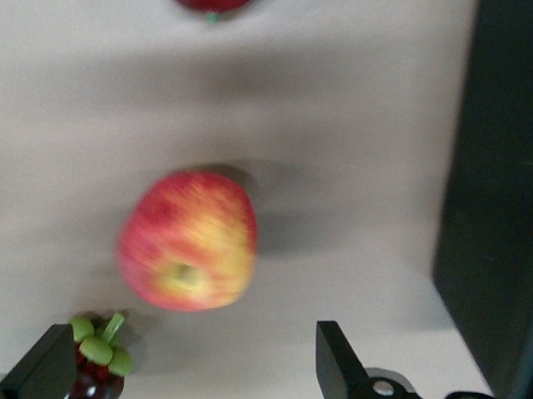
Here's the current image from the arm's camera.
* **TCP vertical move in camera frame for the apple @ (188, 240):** up
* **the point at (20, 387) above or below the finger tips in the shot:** below
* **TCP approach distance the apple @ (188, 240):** 1.2 in
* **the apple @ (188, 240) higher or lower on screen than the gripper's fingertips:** higher
